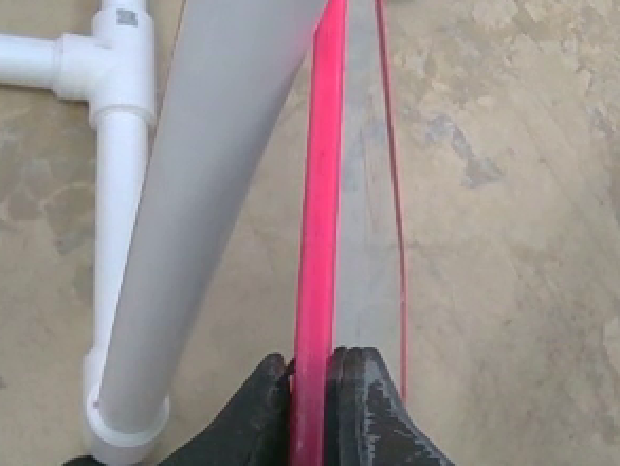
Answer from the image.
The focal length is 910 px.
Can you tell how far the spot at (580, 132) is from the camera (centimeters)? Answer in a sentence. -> From where the picture was taken, the spot at (580, 132) is about 59.9 centimeters away.
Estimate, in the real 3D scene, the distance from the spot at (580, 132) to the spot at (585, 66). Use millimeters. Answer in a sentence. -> In the real scene, the spot at (580, 132) and the spot at (585, 66) are separated by 60 millimeters, point to point.
